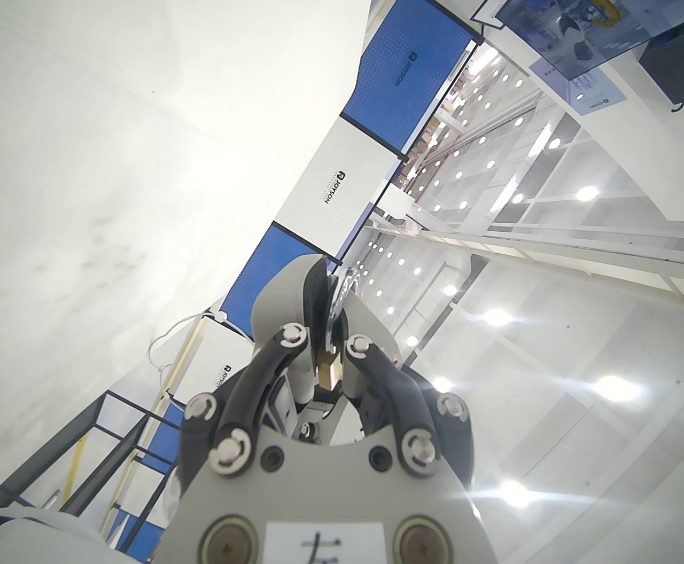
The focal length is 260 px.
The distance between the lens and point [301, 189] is 2.62 metres.
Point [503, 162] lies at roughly 5.32 metres from the camera.
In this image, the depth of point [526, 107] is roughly 5.20 metres.
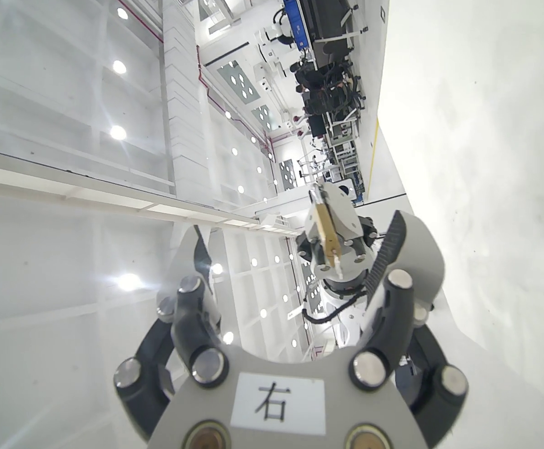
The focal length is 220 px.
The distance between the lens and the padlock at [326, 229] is 0.18 metres.
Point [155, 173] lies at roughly 3.41 metres from the camera.
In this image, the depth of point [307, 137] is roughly 5.92 metres.
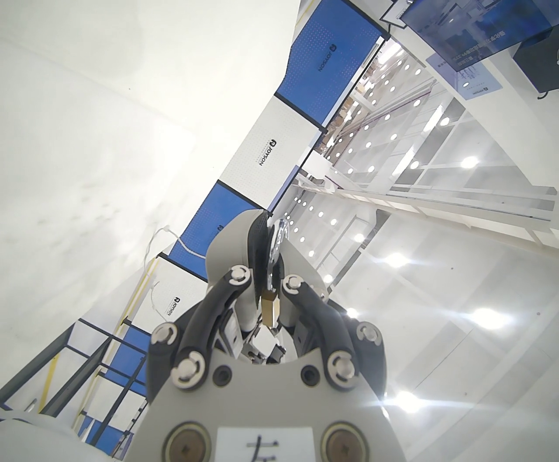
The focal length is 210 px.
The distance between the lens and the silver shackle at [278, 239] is 0.12 metres.
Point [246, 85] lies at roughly 0.33 metres from the camera.
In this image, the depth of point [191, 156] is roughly 0.32 metres.
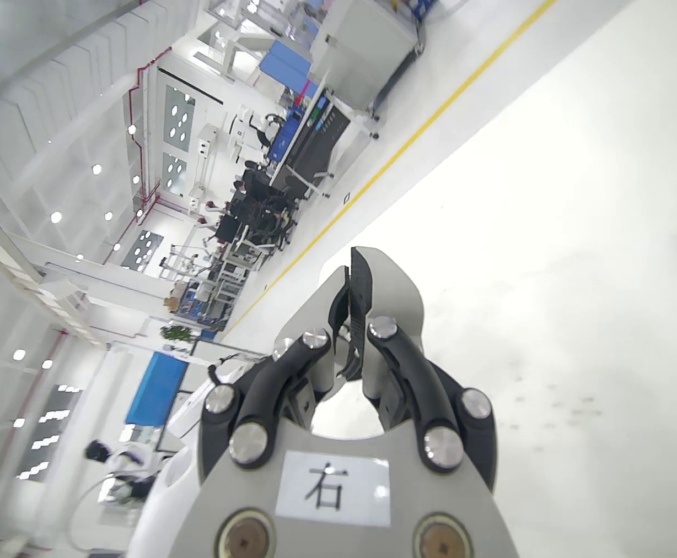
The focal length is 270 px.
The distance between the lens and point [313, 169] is 3.21 metres.
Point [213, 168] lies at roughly 5.31 metres from the camera.
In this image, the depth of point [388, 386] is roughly 0.08 metres.
